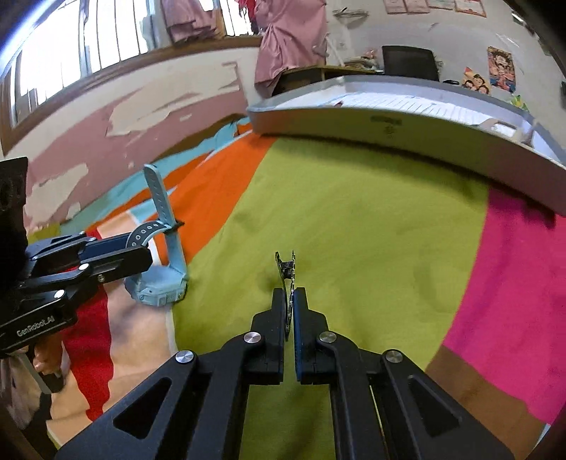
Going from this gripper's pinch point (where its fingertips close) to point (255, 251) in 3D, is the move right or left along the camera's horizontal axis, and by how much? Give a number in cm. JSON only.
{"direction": "left", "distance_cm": 2.7}

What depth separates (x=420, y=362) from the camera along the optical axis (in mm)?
92

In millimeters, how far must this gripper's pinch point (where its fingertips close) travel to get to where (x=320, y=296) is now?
33

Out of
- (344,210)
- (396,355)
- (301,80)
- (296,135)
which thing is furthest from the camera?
(301,80)

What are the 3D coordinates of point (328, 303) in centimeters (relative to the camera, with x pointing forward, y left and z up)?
(14.5, -3.1, -4.5)

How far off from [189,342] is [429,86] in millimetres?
462

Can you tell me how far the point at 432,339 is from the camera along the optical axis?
0.313ft

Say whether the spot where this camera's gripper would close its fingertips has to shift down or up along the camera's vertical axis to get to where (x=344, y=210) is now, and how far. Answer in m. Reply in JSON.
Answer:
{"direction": "up", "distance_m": 0.059}

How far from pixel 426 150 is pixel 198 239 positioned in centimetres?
22.9

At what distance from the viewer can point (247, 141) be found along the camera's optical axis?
0.904 ft

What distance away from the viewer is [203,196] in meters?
0.26

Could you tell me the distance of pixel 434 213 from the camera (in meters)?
0.12

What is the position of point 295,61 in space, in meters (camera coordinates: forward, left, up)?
(1.031, -0.067, 1.121)

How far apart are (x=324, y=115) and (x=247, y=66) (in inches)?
45.60

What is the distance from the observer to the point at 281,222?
19.4cm

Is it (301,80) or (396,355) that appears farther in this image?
(301,80)

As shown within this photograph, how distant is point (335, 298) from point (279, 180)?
127mm

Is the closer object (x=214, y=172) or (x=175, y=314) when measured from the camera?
(x=175, y=314)

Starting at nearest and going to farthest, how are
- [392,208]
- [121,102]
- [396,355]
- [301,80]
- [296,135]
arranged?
[396,355], [392,208], [296,135], [121,102], [301,80]

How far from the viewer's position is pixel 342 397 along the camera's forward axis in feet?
0.16

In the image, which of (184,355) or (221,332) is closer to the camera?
(184,355)

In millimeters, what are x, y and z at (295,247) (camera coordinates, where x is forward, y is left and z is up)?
(177, -9, -7)

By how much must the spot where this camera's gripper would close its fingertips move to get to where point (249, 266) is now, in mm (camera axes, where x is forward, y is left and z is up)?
(59, 32, 12)

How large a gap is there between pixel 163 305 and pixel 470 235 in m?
0.26

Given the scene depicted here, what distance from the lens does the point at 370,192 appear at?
6.06 inches

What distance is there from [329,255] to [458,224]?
9.8cm

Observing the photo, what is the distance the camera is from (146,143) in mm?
746
